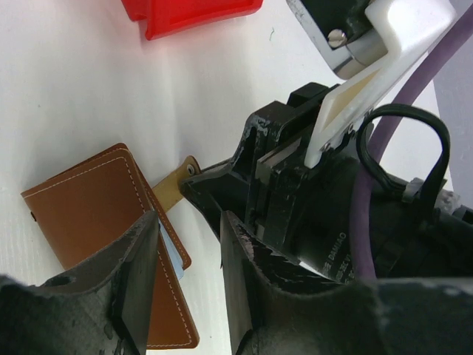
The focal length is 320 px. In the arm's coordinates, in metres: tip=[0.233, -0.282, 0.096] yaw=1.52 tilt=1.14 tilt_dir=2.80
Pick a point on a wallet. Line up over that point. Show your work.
Wallet: pixel (86, 205)
Spot straight below the gripper: (124, 224)
Error right in the image ≈ -0.039 m
Error up in the image ≈ 0.007 m
Image right, in the arm's axes = (cos(yaw), sin(yaw)) = (cos(1.52), sin(1.52)) = (0.051, 0.999)
Image up, in the arm's axes = (-sin(yaw), cos(yaw)) = (-0.999, 0.051)
Move = error right × image right + error up × image up = -0.039 × (0.051, 0.999) + 0.007 × (-0.999, 0.051) = (-0.009, -0.039) m
Goal = tip + move = (0.233, -0.282) + (-0.009, -0.039) = (0.224, -0.321) m
Length of the move = √((-0.009)² + (-0.039)²) = 0.040 m
Lined up before moving (within 0.02 m)? 0.040 ≥ 0.02, so no
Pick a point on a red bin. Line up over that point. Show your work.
Red bin: pixel (186, 18)
Spot straight below the gripper: (124, 224)
Error right in the image ≈ 0.028 m
Error up in the image ≈ 0.146 m
Image right, in the arm's axes = (cos(yaw), sin(yaw)) = (cos(1.52), sin(1.52)) = (0.051, 0.999)
Image up, in the arm's axes = (-sin(yaw), cos(yaw)) = (-0.999, 0.051)
Move = error right × image right + error up × image up = 0.028 × (0.051, 0.999) + 0.146 × (-0.999, 0.051) = (-0.144, 0.035) m
Goal = tip + move = (0.233, -0.282) + (-0.144, 0.035) = (0.089, -0.247) m
Length of the move = √((-0.144)² + 0.035²) = 0.148 m
Lined up before moving (within 0.02 m)? 0.148 ≥ 0.02, so no
